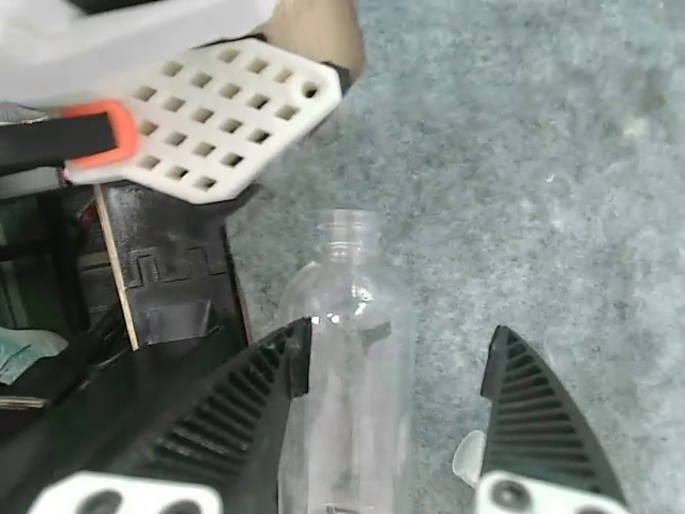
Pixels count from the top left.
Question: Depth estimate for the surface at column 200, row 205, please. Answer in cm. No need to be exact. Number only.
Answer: 17

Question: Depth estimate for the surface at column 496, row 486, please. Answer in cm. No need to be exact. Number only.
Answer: 8

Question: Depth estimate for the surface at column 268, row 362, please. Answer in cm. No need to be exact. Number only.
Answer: 12

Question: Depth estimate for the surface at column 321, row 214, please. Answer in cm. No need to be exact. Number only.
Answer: 17

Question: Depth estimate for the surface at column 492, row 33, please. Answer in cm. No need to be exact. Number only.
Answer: 16

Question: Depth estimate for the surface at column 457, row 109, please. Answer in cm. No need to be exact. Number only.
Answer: 16

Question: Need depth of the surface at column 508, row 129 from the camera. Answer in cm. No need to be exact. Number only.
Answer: 16

